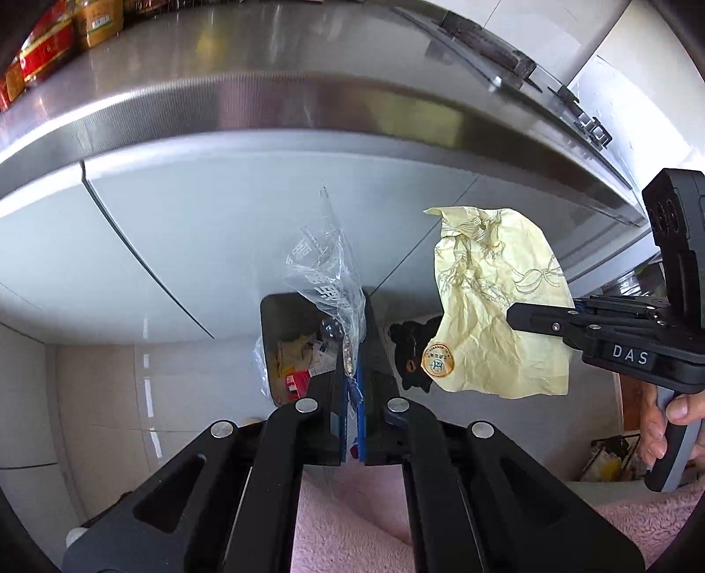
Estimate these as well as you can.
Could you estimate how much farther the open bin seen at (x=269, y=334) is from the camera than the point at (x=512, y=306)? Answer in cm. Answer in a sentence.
The difference in camera distance, the open bin seen at (x=269, y=334) minus the point at (x=512, y=306), is 27 cm.

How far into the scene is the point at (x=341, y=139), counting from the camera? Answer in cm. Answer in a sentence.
The depth of the point at (x=341, y=139) is 16 cm.

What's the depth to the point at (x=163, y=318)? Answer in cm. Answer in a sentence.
The point at (x=163, y=318) is at a depth of 47 cm.

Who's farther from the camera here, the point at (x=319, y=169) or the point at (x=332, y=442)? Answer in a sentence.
Looking at the point at (x=319, y=169) and the point at (x=332, y=442), the one further back is the point at (x=319, y=169).

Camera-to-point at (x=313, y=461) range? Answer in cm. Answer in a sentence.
The camera sees the point at (x=313, y=461) at a depth of 6 cm.

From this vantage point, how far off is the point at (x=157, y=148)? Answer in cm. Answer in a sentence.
The point at (x=157, y=148) sits 12 cm from the camera.

